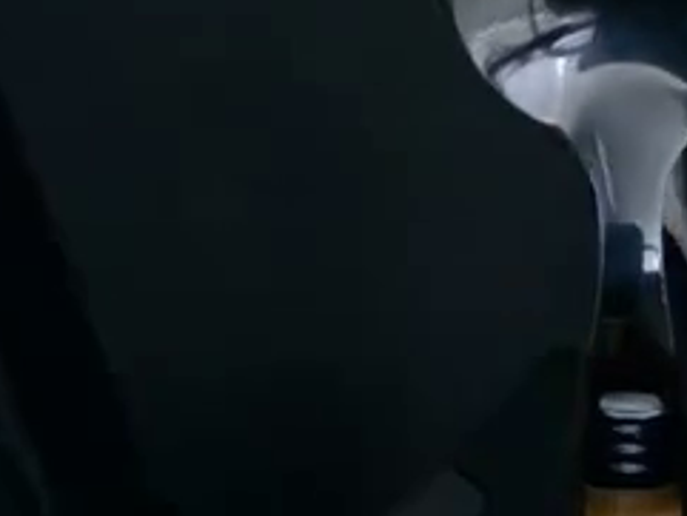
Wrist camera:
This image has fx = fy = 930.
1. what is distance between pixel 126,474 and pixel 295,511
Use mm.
They're about 27 mm apart.
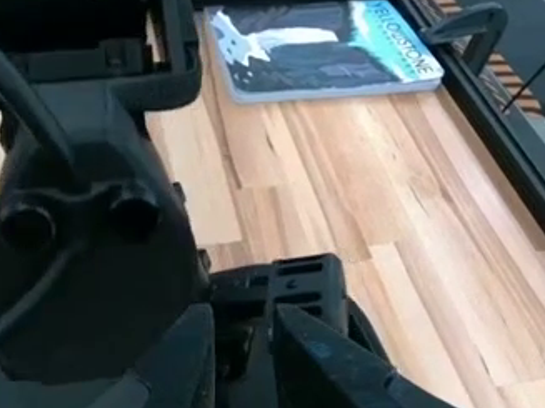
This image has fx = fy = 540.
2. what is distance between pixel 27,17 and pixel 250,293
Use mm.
They're about 148 mm apart.
